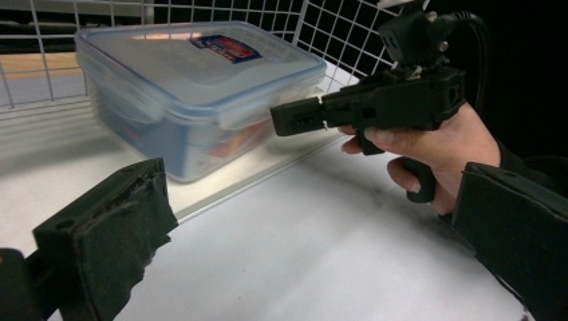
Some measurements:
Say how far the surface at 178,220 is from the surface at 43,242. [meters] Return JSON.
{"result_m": 0.150}
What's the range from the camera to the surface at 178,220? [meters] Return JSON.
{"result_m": 0.200}
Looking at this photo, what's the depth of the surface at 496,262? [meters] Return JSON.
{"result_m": 0.076}
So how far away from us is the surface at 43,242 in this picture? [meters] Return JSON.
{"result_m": 0.055}
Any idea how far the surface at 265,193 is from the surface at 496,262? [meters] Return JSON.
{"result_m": 0.189}
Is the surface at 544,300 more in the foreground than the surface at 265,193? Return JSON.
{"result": true}
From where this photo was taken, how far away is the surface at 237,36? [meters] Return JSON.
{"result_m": 0.287}
